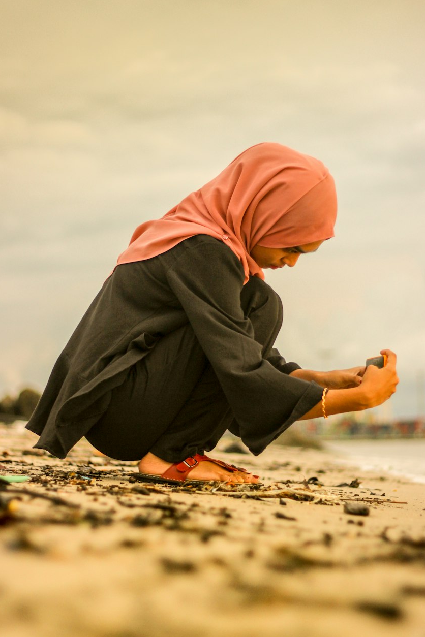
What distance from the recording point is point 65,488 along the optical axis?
207 centimetres

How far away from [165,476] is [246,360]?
0.66m

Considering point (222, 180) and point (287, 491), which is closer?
point (287, 491)

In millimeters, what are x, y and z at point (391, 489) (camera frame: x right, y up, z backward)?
(1097, -1047, -3973)

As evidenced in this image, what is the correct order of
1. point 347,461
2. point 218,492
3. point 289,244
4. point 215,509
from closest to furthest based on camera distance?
1. point 215,509
2. point 218,492
3. point 289,244
4. point 347,461

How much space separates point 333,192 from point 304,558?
6.61 ft

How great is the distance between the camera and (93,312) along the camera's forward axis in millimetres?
2785

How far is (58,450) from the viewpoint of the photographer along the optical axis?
2556mm

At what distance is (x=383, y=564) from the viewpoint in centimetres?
127

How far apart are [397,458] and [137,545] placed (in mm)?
13940

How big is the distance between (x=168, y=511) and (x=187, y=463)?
1083 mm

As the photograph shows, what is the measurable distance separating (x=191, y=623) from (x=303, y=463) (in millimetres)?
6654

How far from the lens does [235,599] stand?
1.02 m

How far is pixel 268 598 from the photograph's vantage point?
103 centimetres

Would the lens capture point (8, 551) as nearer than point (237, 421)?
Yes

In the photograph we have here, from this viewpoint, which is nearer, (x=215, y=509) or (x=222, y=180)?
(x=215, y=509)

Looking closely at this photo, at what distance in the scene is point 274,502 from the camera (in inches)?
86.3

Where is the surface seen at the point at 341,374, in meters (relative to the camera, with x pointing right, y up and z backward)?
(0.57, -0.25, -2.86)

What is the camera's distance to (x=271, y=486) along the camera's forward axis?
2673 millimetres

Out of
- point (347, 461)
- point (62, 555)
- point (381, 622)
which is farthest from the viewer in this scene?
point (347, 461)

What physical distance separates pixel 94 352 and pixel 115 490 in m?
0.68

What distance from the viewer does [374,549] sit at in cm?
139

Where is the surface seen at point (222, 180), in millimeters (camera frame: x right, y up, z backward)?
(46, 611, -2877)
